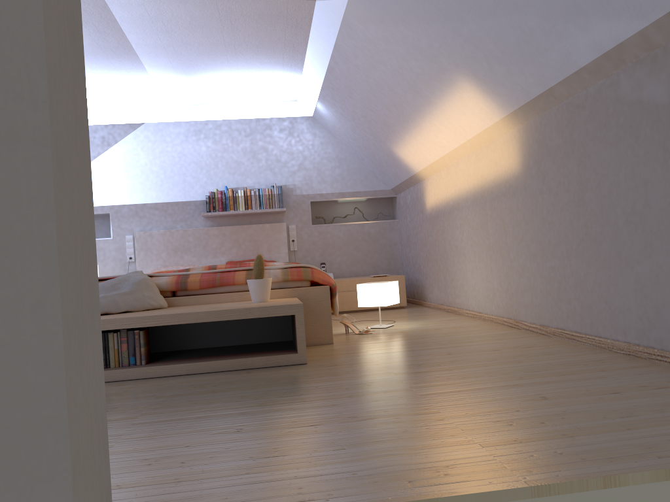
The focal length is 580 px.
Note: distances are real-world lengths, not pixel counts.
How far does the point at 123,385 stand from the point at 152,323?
314 mm

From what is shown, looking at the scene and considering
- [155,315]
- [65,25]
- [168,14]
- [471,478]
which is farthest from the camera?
[168,14]

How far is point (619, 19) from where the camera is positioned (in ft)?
7.47

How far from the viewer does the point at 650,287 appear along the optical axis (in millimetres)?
2399

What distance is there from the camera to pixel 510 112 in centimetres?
344

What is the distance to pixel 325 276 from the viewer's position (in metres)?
3.71

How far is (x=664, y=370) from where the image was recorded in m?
2.18

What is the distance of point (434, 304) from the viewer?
5459 mm

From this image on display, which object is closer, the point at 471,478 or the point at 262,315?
the point at 471,478

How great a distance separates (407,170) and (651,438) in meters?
4.44

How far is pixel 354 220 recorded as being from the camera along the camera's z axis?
275 inches

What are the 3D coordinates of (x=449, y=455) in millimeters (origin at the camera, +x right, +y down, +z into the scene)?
(285, 507, 1438)

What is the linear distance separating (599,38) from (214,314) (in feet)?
7.00

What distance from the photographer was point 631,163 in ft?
8.08

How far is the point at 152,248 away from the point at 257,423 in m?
4.81

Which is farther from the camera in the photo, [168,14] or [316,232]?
[316,232]

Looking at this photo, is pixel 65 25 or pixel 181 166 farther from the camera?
pixel 181 166

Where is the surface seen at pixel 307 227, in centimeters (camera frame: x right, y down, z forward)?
(-32, -27, 662)

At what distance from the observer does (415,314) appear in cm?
511

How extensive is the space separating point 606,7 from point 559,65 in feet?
1.63

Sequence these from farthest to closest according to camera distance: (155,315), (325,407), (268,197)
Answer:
1. (268,197)
2. (155,315)
3. (325,407)

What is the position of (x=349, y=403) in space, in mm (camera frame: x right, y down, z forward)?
(49, 536, 2035)

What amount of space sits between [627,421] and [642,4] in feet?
4.99
